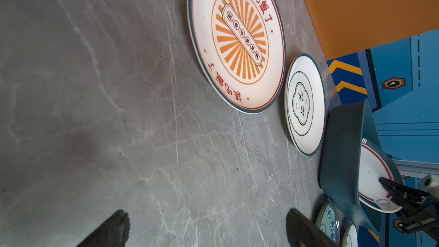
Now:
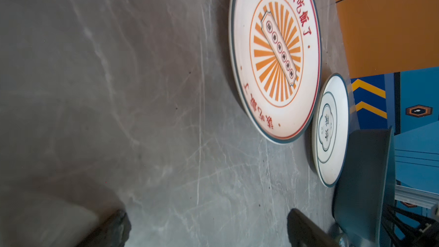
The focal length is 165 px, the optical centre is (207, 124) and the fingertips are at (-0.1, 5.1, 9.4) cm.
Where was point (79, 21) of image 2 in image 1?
[69, 21]
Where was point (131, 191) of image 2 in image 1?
[119, 147]
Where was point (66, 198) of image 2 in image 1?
[70, 149]
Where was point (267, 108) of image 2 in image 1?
[234, 84]
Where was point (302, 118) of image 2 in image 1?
[270, 93]
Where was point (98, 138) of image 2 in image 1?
[90, 105]
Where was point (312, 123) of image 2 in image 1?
[284, 98]
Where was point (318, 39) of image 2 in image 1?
[279, 24]
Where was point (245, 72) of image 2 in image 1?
[210, 54]
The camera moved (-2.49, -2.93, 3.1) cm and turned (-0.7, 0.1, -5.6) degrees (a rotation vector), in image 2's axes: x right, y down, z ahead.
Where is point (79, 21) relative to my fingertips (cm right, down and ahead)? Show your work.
Match in image 1: (69, 21)
Lens distortion: small, but non-square pixels can throw off triangulation
Depth by eye ≈ 8.2 cm
Right of the camera ≈ -6.3 cm
Down from the camera ≈ -4.8 cm
Offset = (right, down, depth) - fingertips = (-6.3, -4.8, 8.2) - (-0.1, 5.1, 9.4) = (-6.2, -9.9, -1.2) cm
Is that point where the fingertips would close? no
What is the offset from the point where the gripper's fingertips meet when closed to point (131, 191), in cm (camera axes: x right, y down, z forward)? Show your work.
Match in image 1: (119, 147)
Lens distortion: small
Without the rotation = (119, 147) rotated by (0.7, -0.1, 5.6) degrees = (117, 136)
Parallax in y = 136 - 191 = -55 px
Pixels from centre = 136 - 124 = 12 px
Depth = (focal length × move down - pixels from centre × move ahead) / parallax = (165 × (-2.93) - 12 × 3.1) / (-55) = (-483.45 - 37.2) / (-55) = -520.65 / (-55) = 9.5 cm
Right of the camera ≈ -4.3 cm
Down from the camera ≈ 3.6 cm
Offset = (right, down, depth) - fingertips = (-4.3, 3.6, 9.5) - (-0.1, 5.1, 9.4) = (-4.2, -1.5, 0.1) cm
Is that point where the fingertips would close? maybe
